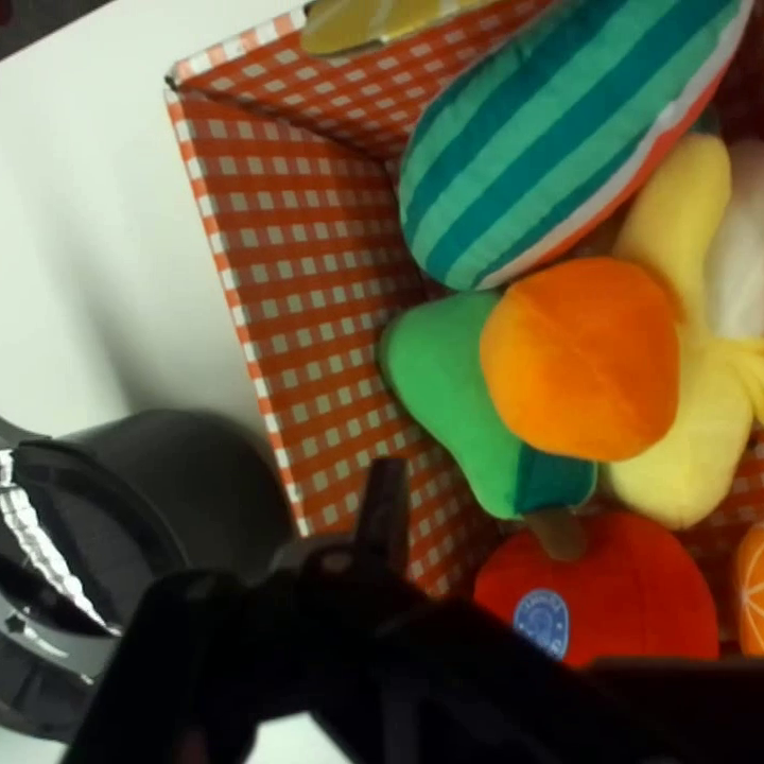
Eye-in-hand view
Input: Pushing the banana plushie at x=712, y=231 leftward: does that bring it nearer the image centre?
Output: Yes.
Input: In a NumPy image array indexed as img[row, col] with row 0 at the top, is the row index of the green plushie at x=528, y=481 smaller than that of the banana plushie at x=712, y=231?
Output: No.
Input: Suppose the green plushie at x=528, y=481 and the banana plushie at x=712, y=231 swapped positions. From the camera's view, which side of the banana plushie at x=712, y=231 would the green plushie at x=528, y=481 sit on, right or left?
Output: Right.
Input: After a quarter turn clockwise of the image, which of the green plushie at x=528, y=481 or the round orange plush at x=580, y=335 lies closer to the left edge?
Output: The green plushie.
